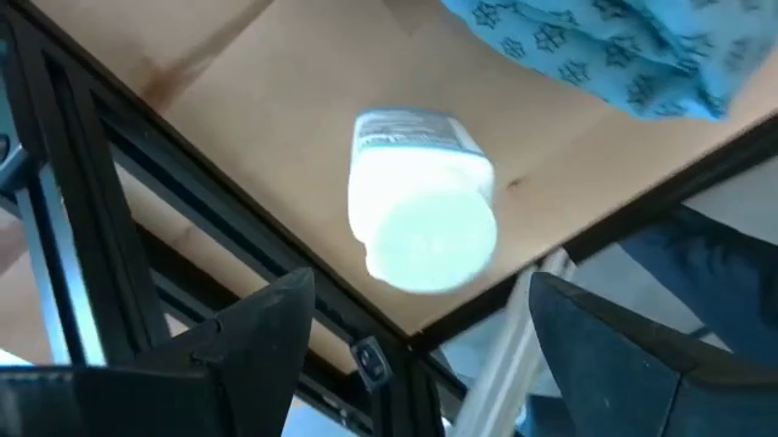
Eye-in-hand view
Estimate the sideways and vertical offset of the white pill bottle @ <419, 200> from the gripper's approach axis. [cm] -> left: 0.2, then up: 2.3
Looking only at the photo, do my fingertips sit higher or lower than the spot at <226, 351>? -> higher
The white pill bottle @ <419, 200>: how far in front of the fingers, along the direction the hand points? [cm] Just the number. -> 0.9
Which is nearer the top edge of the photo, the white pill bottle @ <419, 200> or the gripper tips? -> the white pill bottle @ <419, 200>
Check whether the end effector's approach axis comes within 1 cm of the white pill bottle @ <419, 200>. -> no
